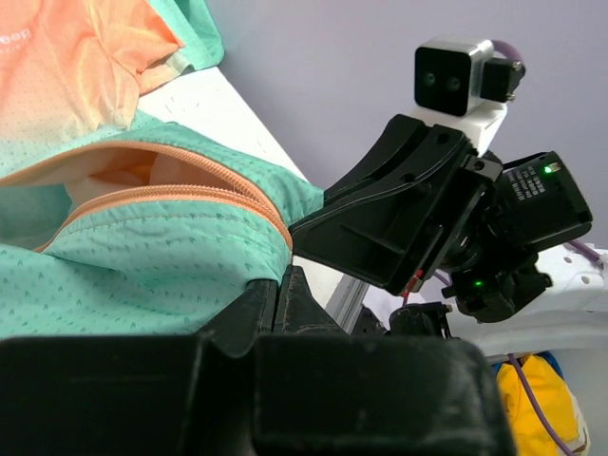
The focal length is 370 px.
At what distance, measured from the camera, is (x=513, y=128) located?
0.573 metres

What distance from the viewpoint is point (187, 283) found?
13.3 centimetres

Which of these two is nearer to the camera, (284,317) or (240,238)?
(284,317)

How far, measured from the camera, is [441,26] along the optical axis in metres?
0.567

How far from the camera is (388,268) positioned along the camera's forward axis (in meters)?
0.220

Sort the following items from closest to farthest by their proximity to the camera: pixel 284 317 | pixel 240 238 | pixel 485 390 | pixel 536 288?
1. pixel 485 390
2. pixel 284 317
3. pixel 240 238
4. pixel 536 288

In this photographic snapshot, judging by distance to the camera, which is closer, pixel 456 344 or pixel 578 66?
pixel 456 344

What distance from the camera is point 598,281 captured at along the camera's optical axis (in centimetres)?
33.8

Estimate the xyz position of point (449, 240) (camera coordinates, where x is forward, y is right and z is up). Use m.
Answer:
(0.223, 0.092, -0.005)

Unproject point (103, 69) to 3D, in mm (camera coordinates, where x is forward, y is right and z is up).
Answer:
(440, -231, 193)

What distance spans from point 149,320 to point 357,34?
2.048 ft

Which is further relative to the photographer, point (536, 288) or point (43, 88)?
point (43, 88)

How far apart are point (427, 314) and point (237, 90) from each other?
0.554m

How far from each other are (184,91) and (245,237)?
0.517 metres

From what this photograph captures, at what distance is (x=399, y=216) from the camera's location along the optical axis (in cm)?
21.6

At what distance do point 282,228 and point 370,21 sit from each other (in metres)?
0.587

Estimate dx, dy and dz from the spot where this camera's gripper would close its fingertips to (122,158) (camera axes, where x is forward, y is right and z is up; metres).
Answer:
(0.003, -0.066, 0.047)

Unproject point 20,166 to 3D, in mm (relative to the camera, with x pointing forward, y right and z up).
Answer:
(322, -242, 57)

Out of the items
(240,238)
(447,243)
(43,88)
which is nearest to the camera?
(240,238)

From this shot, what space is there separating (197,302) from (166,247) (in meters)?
0.024

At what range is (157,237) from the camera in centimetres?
12.7

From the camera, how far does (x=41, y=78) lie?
1.221 ft

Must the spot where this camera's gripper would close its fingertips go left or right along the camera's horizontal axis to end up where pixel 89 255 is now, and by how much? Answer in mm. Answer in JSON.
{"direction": "left", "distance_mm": 70}

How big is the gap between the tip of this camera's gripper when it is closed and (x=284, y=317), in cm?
6.1

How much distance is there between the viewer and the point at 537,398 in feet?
2.163

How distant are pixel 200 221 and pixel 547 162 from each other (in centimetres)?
25.1

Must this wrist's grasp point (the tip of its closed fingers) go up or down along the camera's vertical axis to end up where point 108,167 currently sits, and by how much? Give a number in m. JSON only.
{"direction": "up", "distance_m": 0.044}
